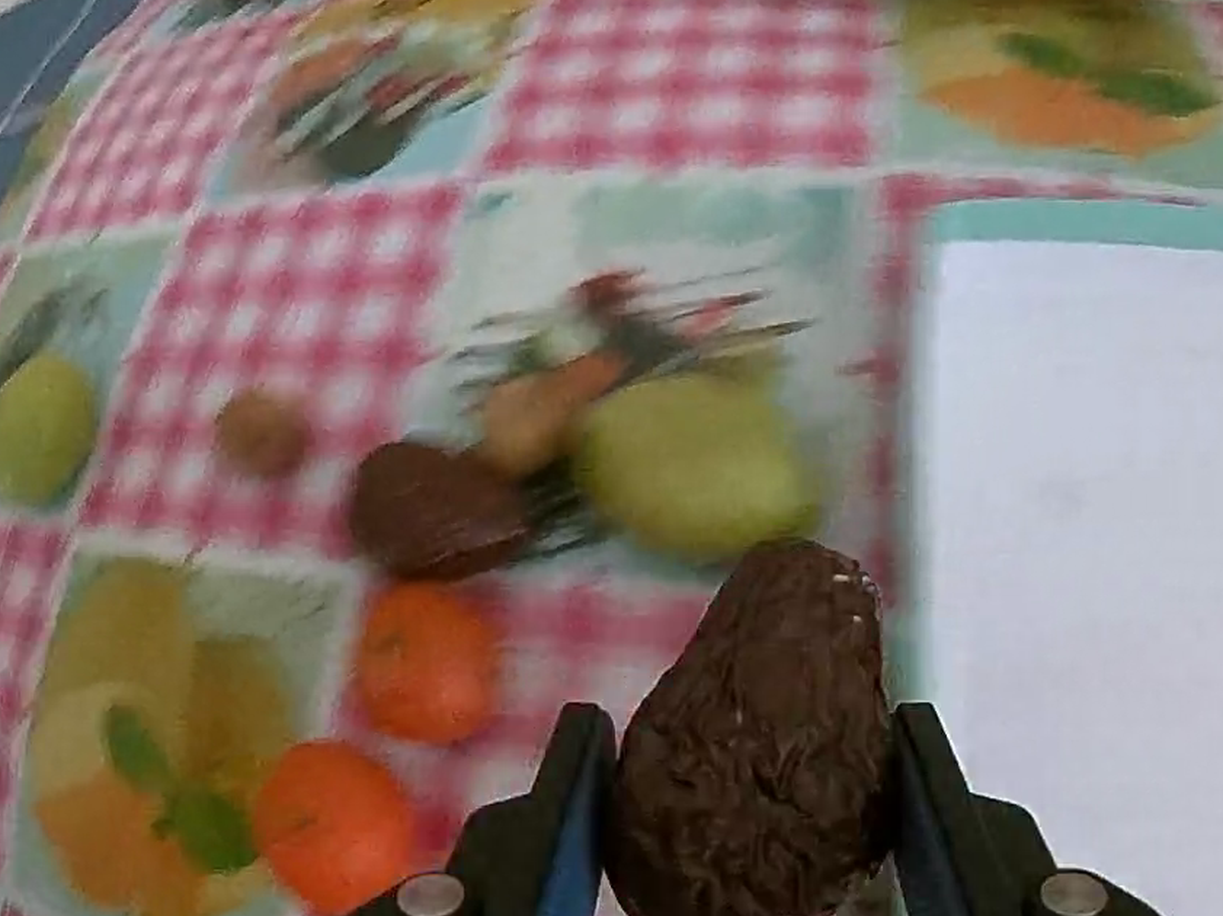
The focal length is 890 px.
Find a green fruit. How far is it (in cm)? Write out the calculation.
Pixel: (690, 463)
Edges: (591, 502), (790, 433)
Size in the image = √((790 − 591)² + (502 − 433)²) = 211 px
Actual size ≈ 4.2 cm
Depth = focal length × actual size ÷ size in the image = 890 × 4.2 ÷ 211 = 17.7 cm
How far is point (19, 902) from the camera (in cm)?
17.8
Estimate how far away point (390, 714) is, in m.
0.17
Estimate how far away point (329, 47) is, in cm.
28.9
